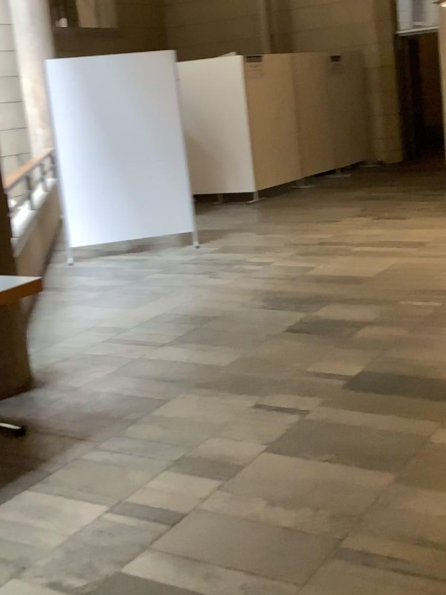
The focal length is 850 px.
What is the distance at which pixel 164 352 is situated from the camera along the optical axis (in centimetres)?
497

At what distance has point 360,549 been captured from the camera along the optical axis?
9.23 ft

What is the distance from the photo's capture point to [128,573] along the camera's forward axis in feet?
9.32

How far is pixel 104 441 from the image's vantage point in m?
3.90

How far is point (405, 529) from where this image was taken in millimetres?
2903

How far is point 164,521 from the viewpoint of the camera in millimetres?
3145

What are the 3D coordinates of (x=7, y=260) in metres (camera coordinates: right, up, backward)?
(-1.14, 0.20, -4.62)

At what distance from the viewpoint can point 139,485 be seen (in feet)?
11.3

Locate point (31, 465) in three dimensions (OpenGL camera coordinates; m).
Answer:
(-0.80, -0.70, -3.75)

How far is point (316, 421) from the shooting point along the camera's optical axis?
386cm

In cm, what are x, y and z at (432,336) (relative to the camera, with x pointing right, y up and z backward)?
(118, -22, -477)

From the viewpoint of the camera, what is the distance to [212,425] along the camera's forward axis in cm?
394
